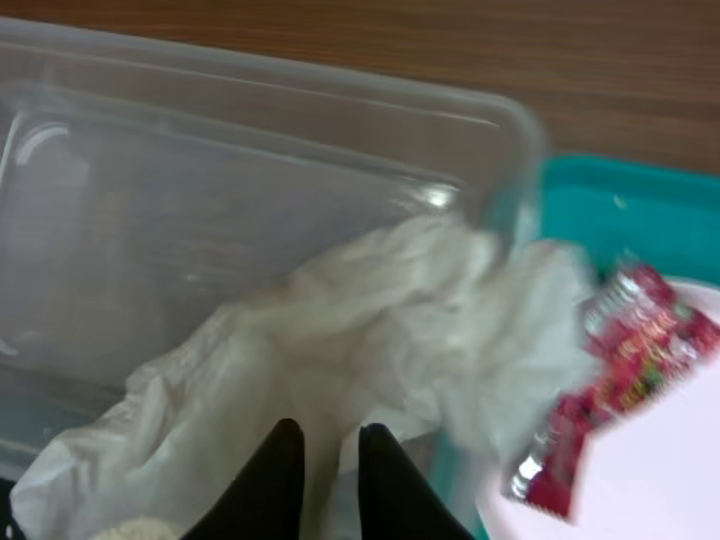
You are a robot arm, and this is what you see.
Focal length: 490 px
Input: From the camera's perspective, if the gripper moves sideways to knock the red snack wrapper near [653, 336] aside, is the gripper side closest to the red snack wrapper its right or left?
Output: right
Input: If grasping right here misses the red snack wrapper, should the retry be further to the left or right in the camera view?
Output: right
